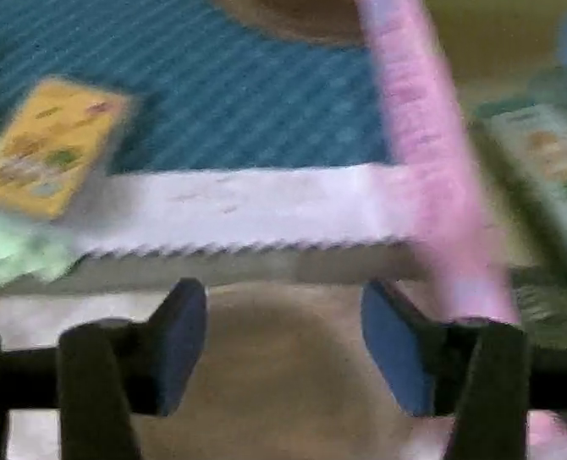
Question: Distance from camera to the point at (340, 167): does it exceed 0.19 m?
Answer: Yes.

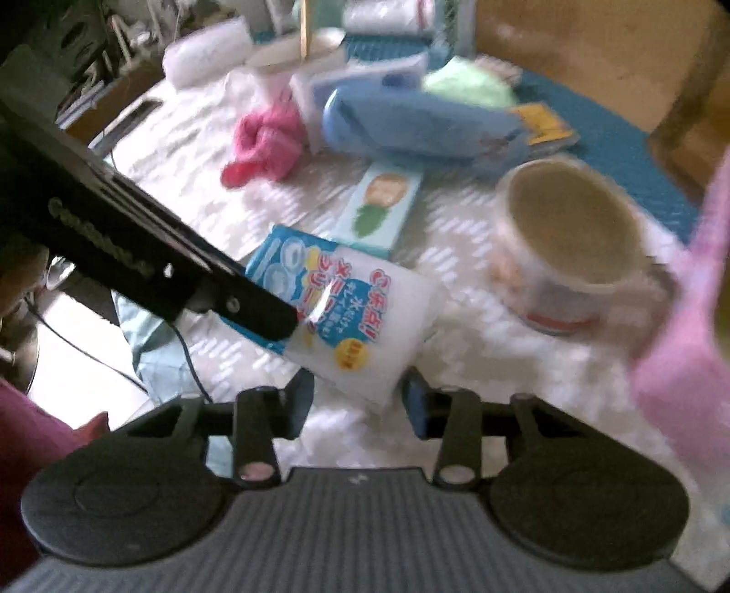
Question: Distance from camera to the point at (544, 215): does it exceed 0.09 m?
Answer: Yes.

